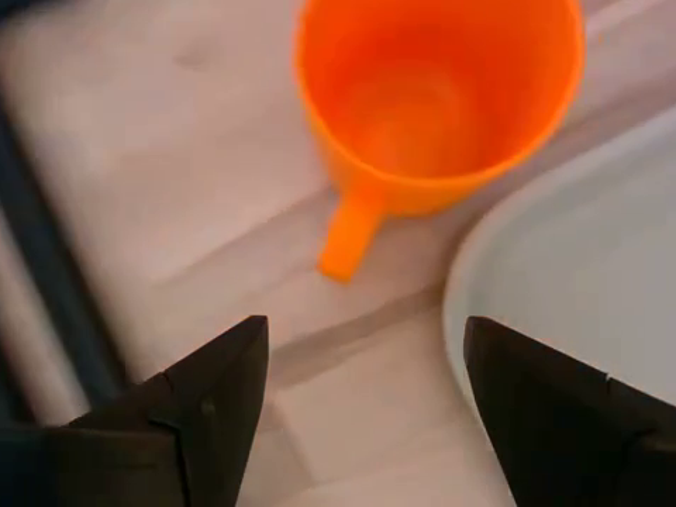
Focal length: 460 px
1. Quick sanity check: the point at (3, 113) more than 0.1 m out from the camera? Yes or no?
yes
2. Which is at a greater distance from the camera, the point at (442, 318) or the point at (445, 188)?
the point at (442, 318)
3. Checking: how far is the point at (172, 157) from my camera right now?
0.229 m
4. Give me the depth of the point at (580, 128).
0.223 m
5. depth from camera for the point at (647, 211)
0.219 m
